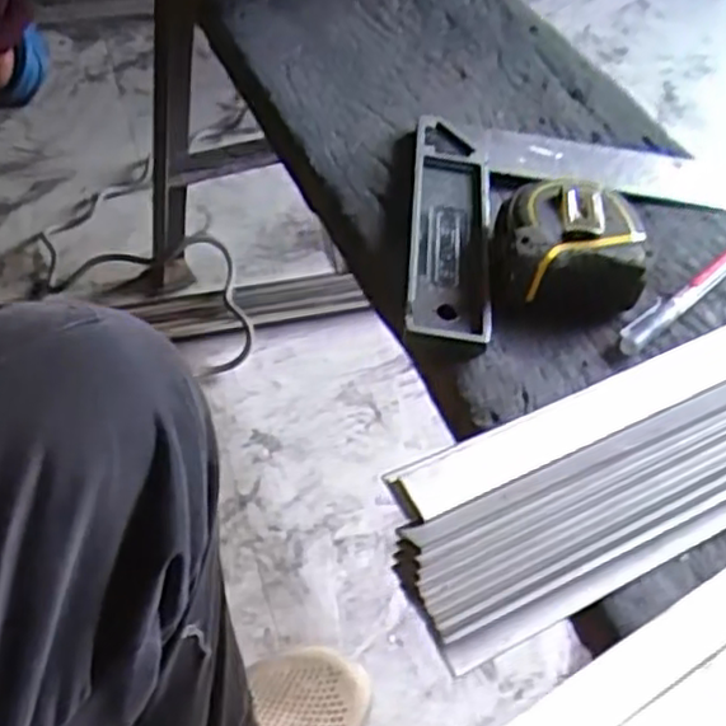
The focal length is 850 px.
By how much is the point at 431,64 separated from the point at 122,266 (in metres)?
0.488

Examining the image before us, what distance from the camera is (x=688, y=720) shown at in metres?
0.347

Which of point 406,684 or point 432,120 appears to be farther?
point 406,684

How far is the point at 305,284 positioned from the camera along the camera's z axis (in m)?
0.953

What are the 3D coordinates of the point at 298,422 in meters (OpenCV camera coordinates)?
(-0.067, 0.062, 0.879)

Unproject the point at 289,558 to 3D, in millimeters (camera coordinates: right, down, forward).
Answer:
(-69, 184, 791)

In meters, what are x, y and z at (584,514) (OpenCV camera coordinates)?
(0.100, 0.068, 0.383)

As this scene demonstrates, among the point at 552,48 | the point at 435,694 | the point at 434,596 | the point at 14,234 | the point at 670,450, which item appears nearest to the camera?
the point at 434,596

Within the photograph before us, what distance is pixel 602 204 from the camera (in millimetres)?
470

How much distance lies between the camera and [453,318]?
1.482 feet

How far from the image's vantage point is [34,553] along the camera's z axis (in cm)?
29.2

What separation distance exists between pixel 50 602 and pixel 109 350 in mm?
95

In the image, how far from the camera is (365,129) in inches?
21.59

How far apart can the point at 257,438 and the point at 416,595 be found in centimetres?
52.4

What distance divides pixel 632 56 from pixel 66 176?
843 millimetres

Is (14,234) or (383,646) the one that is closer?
(383,646)

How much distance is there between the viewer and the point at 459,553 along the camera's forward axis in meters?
0.367

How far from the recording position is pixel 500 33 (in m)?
0.628

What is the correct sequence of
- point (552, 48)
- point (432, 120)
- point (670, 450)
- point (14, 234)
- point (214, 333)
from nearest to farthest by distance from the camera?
point (670, 450) → point (432, 120) → point (552, 48) → point (214, 333) → point (14, 234)

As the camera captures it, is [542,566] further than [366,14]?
No

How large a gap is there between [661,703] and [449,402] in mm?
170

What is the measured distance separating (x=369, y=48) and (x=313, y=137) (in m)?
0.095

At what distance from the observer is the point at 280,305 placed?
37.44 inches
